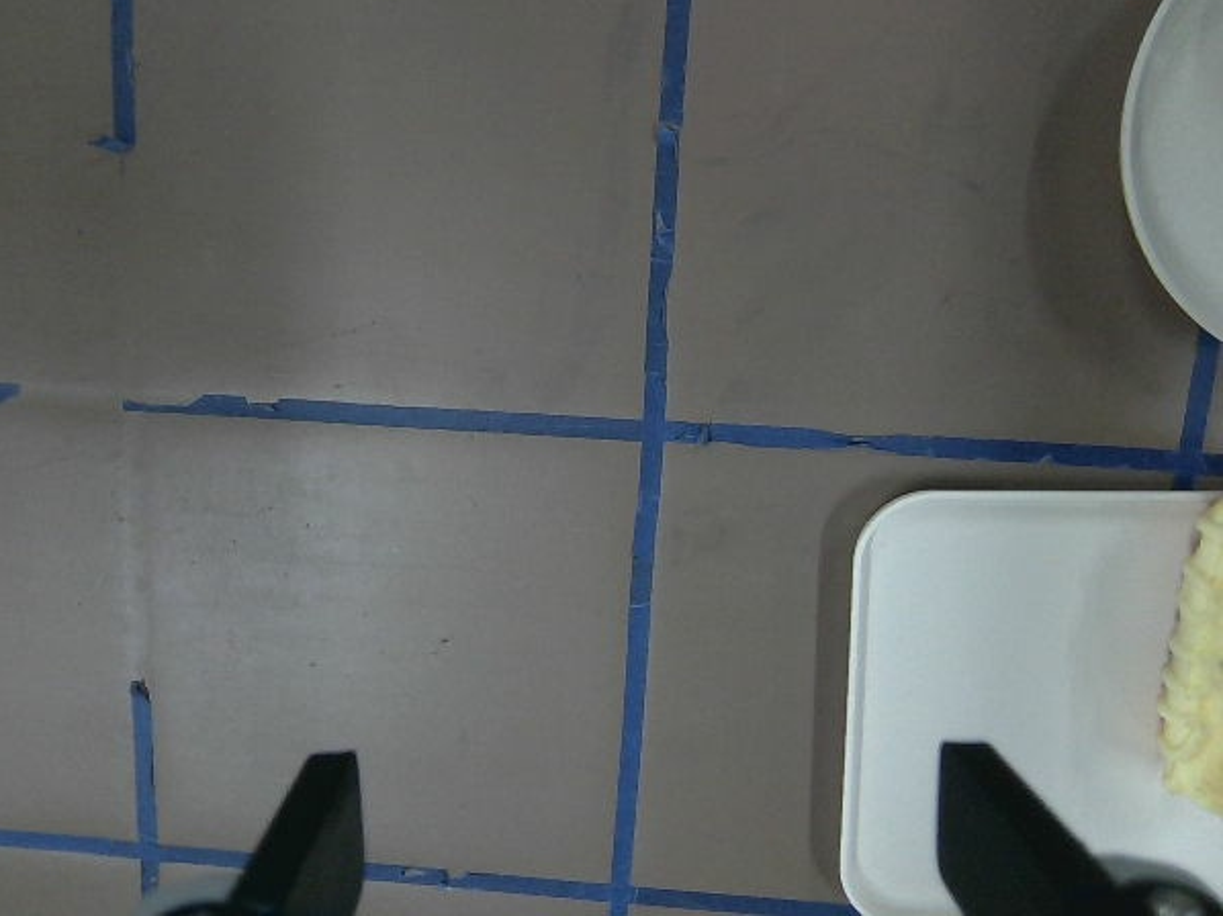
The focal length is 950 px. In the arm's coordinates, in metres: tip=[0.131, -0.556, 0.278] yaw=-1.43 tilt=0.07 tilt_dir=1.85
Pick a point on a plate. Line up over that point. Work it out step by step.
Plate: pixel (1011, 614)
Going straight down, the gripper lands at: (641, 476)
Error right in the picture: about 0.169 m
Error up in the picture: about -0.067 m
Picture right, in the arm's axes = (cos(yaw), sin(yaw)) = (cos(-1.43), sin(-1.43)) = (0.140, -0.990)
Picture up, in the arm's axes = (-sin(yaw), cos(yaw)) = (0.990, 0.140)
Move = error right * picture right + error up * picture up = 0.169 * (0.140, -0.990) + (-0.067) * (0.990, 0.140) = (-0.043, -0.177) m
Goal = tip + move = (0.131, -0.556) + (-0.043, -0.177) = (0.088, -0.733) m
Distance to move = sqrt((-0.043)^2 + (-0.177)^2) = 0.182 m
Lined up to begin with (within 0.02 m)? 0.182 >= 0.02, so no
